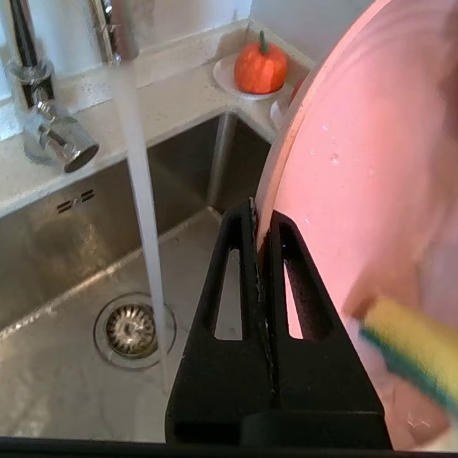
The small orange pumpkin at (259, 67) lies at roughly 57.4 cm from the camera.
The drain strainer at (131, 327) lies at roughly 63.7 cm from the camera.
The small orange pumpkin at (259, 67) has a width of 8.3 cm.
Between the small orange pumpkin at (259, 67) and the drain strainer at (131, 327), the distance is 42.0 cm.
